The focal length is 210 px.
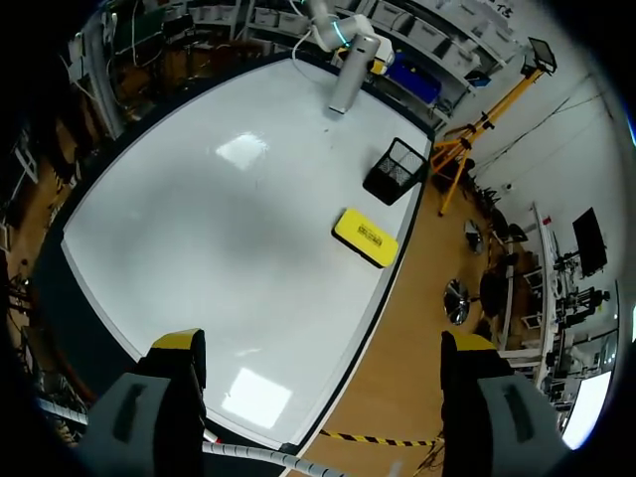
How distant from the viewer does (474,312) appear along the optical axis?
57.43 inches

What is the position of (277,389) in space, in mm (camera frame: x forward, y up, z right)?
(232, -200, -63)

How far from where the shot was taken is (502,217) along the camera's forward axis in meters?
1.391

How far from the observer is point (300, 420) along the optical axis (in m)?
0.221

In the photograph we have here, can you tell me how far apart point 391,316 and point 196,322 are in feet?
3.883

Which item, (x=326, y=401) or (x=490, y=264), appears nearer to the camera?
(x=326, y=401)

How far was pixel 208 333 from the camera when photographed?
231 millimetres

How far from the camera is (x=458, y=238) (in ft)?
5.447

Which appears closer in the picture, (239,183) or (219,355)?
(219,355)

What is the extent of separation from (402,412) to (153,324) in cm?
148.7

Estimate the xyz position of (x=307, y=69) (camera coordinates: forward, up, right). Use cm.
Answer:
(52.6, 58.8, -5.4)

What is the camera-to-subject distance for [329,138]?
1.372ft

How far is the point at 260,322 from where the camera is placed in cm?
26.0

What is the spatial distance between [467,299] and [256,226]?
1.697 m

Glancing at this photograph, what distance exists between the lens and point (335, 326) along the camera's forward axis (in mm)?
290

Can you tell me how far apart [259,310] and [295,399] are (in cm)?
14.1

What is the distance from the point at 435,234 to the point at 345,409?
145.9 centimetres

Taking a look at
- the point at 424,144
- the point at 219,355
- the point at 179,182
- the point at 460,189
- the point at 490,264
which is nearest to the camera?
the point at 219,355

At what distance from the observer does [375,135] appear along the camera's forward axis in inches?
18.78

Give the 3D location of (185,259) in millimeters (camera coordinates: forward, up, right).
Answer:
(252, -24, -197)

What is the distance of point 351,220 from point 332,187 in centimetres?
8.3

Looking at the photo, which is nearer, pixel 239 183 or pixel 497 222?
pixel 239 183

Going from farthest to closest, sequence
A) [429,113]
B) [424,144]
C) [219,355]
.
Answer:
[429,113] > [424,144] > [219,355]
